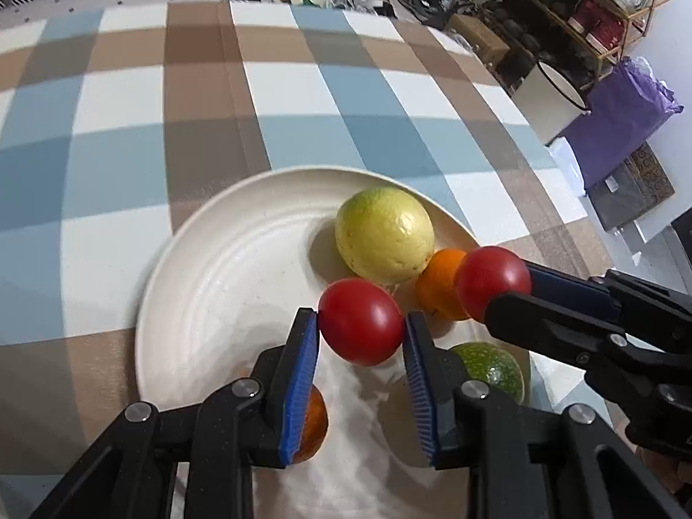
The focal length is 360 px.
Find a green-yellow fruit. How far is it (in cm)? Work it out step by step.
Pixel: (385, 236)
Opposite edges: (362, 191), (406, 280)
Apparent size = √((406 − 362)² + (280 − 191)²) = 99 px
Physical size ≈ 4.7 cm
Depth = focal length × physical size / apparent size = 360 × 4.7 / 99 = 17.1 cm
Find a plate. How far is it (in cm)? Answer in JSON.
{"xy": [254, 254], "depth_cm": 17.2}
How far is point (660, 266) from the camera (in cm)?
134.3
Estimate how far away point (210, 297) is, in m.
0.153
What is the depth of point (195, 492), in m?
0.045
